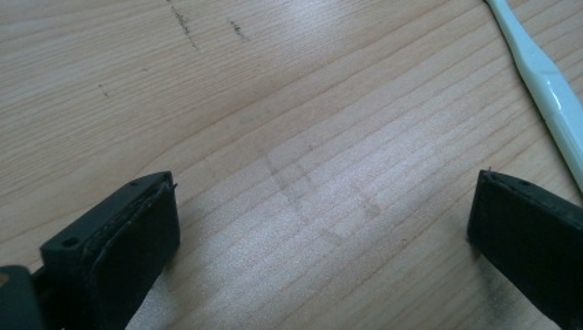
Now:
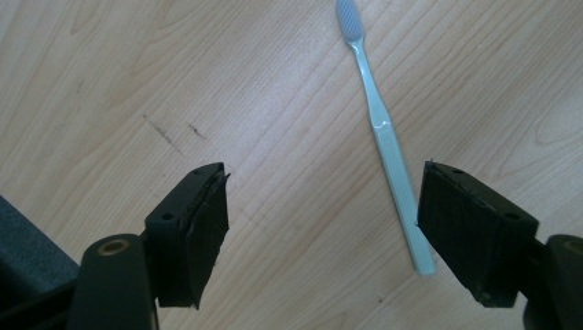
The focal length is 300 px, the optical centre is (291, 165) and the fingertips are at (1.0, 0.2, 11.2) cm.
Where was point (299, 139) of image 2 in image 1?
[400, 71]
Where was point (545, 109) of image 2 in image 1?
out of view
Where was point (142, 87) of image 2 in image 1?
out of view
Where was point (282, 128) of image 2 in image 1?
[377, 53]
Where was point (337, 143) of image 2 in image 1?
[463, 90]
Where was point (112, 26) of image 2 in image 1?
out of view
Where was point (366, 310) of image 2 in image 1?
out of view
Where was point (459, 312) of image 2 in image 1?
out of view
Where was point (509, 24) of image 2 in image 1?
out of view
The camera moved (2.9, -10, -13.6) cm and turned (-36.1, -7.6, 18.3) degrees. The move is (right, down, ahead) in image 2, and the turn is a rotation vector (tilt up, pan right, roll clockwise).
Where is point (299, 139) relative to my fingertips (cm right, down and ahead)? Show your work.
Same point in image 1: (400, 71)
Lens distortion: small
Corrected for the turn = (400, 71) rotated by (36.1, 7.6, -18.3) degrees = (435, -343)
Shift in y = -343 - 139 = -482 px
Pixels from centre = -343 - 165 = -508 px
Depth = (focal length · move down - pixels from centre · move ahead) / shift = (300 · (-10) - (-508) · (-13.6)) / (-482) = (-3000 - 6908.8) / (-482) = -9908.8 / (-482) = 20.6 cm
Right of the camera = (x - centre x) · depth / focal length = (299 - 291) · 20.6 / 300 = 0.5 cm
Down from the camera = (y - centre y) · depth / focal length = (139 - 165) · 20.6 / 300 = -1.8 cm
Offset = (right, down, depth) - fingertips = (0.5, -1.8, 20.6) - (1.0, 0.2, 11.2) = (-0.5, -2.0, 9.4) cm
Between the fingers? no
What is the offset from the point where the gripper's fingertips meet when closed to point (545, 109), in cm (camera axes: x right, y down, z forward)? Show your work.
Same point in image 1: out of view, so can't triangulate
Depth ≈ 17.5 cm
Right of the camera ≈ 15.0 cm
Down from the camera ≈ -3.3 cm
Offset = (right, down, depth) - fingertips = (15.0, -3.3, 17.5) - (1.0, 0.2, 11.2) = (14.0, -3.5, 6.3) cm
Between the fingers? no
